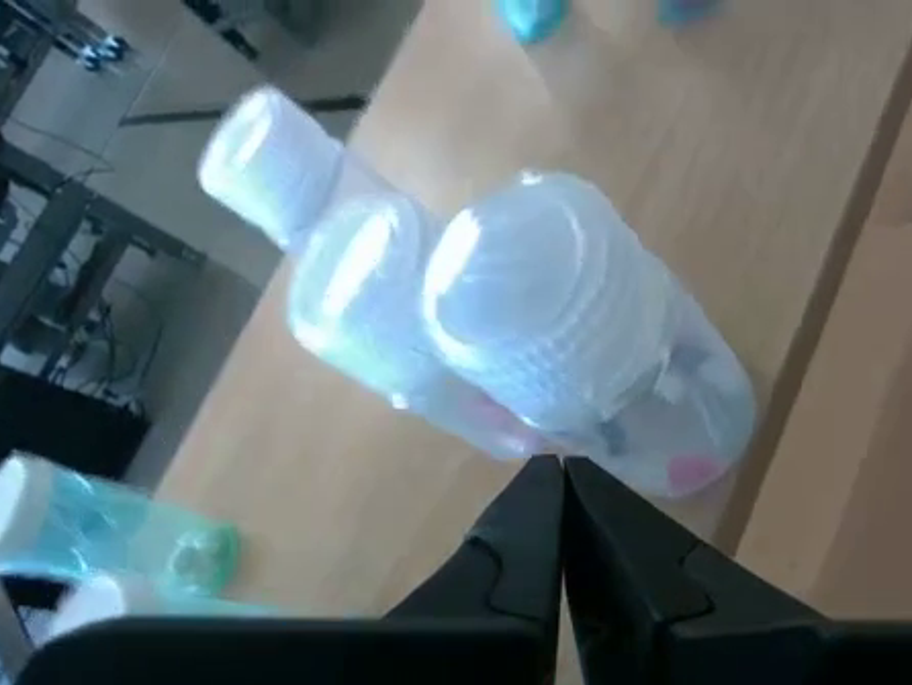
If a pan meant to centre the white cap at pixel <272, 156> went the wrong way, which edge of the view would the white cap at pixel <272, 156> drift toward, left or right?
Left
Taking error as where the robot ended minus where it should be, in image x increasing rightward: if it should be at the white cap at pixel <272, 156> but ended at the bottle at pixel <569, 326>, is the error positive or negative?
Positive
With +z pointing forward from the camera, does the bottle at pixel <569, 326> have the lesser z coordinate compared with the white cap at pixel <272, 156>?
Yes
